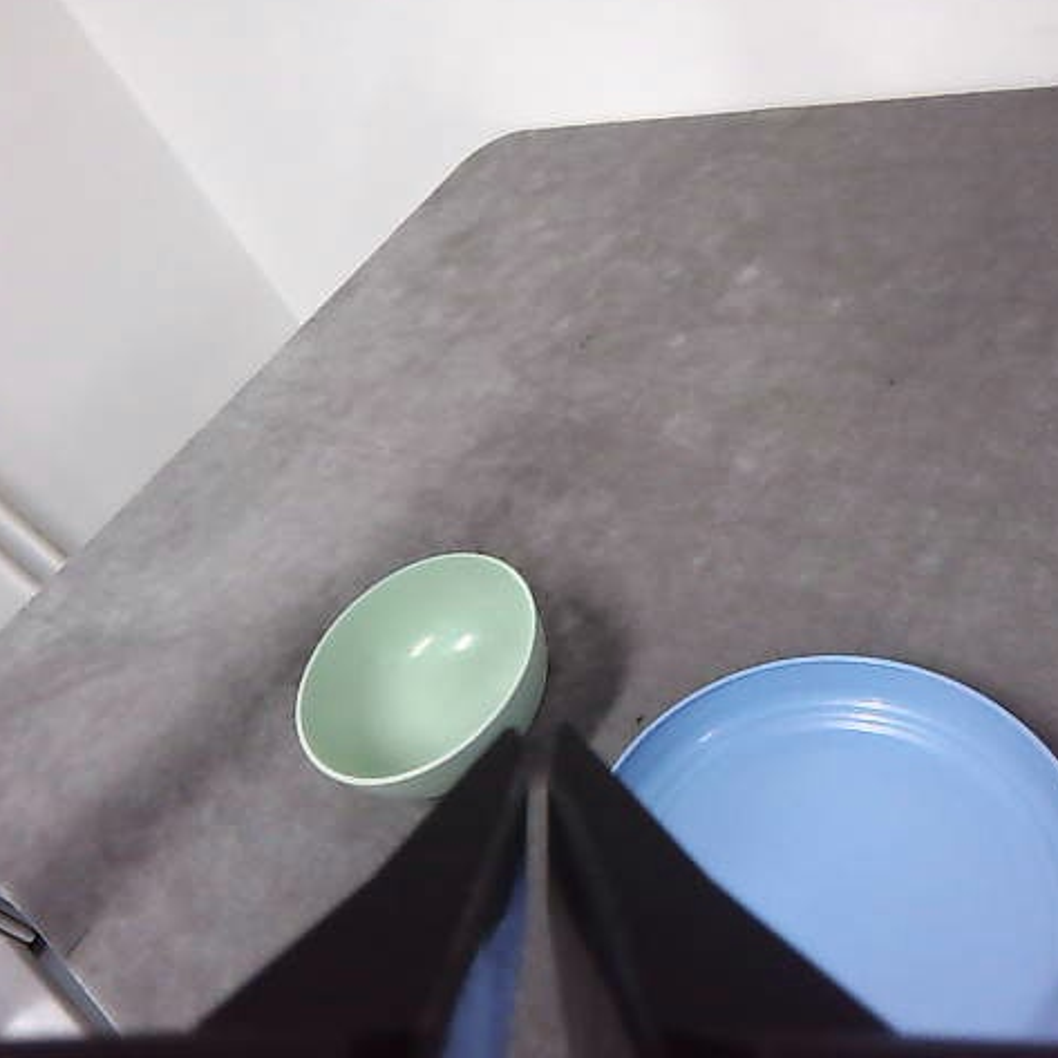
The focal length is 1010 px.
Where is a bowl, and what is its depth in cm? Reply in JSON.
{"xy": [421, 701], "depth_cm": 54.5}
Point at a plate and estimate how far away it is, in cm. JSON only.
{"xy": [871, 860], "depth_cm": 39.5}
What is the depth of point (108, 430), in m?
1.493
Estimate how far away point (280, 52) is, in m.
1.149
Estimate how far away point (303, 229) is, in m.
1.421
